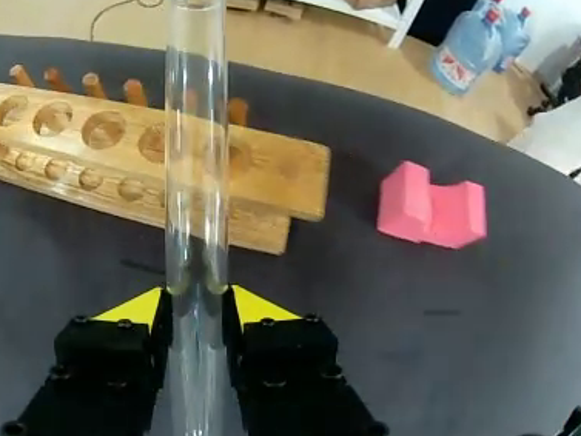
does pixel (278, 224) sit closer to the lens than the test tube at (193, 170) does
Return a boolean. false
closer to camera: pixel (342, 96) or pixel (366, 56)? pixel (342, 96)
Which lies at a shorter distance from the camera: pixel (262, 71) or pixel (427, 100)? pixel (262, 71)
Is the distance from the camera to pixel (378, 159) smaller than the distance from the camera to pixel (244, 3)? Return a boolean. true
